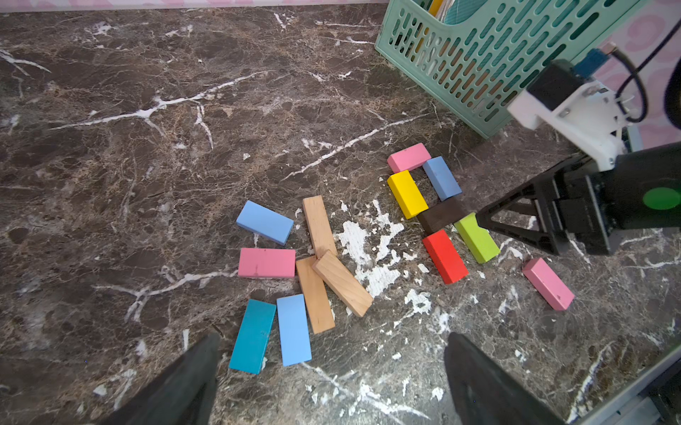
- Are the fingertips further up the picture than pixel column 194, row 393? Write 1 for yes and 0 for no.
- 1.
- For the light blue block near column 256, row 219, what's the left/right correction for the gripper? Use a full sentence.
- The arm's lateral step to align the jaws with the light blue block near column 256, row 219 is 9.0 centimeters left.
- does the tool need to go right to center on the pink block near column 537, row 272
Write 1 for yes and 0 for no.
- 1
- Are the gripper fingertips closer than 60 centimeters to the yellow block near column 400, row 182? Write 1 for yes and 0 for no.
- 1
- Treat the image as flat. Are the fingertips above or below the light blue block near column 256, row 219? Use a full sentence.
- In the image, the fingertips are below the light blue block near column 256, row 219.
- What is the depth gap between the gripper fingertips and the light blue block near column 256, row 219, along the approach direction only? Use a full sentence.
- Looking down the gripper's axis, the fingertips are behind the light blue block near column 256, row 219 by 18.4 centimeters.
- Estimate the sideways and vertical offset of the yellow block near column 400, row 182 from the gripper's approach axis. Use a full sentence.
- To center the yellow block near column 400, row 182 on the tool axis, the gripper moves 9.5 centimeters right and 2.7 centimeters down.
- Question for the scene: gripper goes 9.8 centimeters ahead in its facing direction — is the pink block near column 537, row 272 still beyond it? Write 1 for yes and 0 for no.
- 1
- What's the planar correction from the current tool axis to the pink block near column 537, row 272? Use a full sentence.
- To line the gripper up with the pink block near column 537, row 272 in its own frame, it should move 27.6 centimeters right and 12.4 centimeters down.
